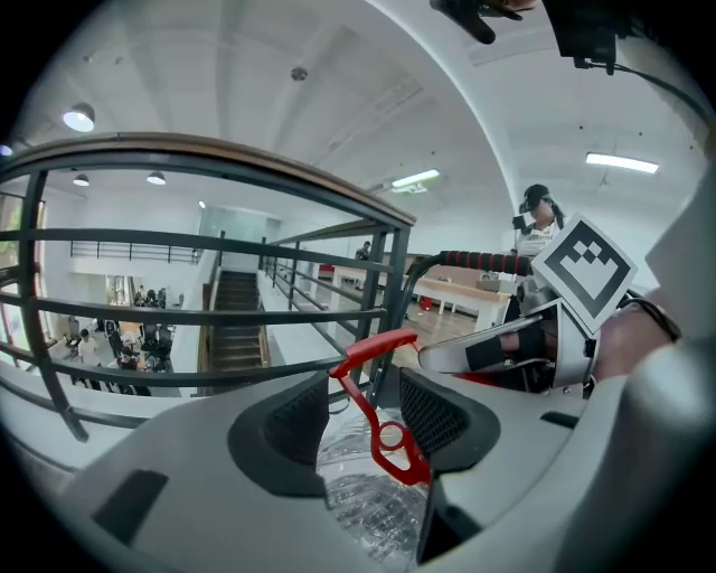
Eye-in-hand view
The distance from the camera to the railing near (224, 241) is 315 millimeters.
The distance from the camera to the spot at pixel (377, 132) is 2723 millimeters.
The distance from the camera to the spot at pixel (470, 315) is 3791 millimeters.
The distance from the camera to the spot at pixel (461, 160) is 2771 millimeters.
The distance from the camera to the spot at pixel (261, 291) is 3999 millimeters.
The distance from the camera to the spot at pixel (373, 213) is 541 millimeters.
